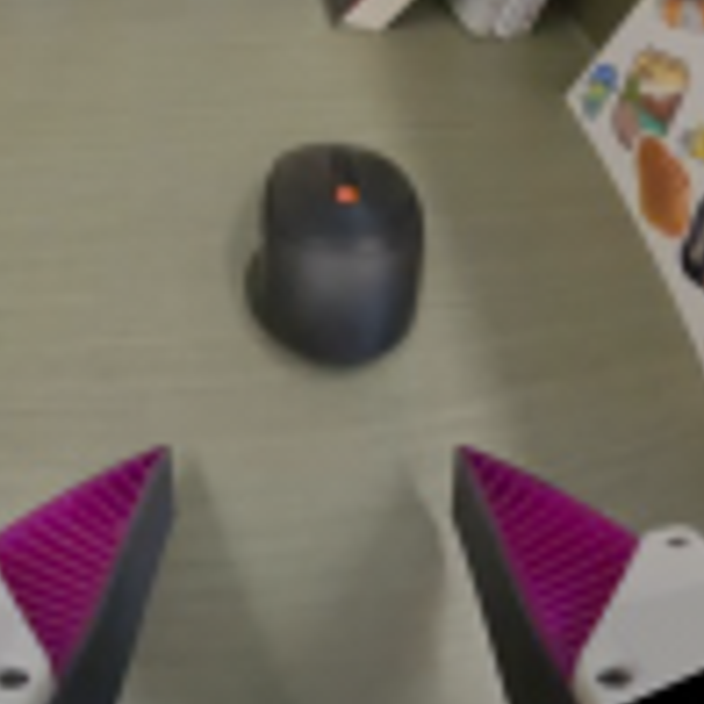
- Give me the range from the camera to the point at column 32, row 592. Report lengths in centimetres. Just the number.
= 9.4
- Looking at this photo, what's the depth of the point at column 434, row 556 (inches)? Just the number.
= 8.2
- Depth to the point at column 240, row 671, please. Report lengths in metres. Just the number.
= 0.182
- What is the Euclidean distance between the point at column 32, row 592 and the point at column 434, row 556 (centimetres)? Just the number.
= 14.4
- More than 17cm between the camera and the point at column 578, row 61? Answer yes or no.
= Yes
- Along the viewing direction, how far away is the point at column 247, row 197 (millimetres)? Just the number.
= 276
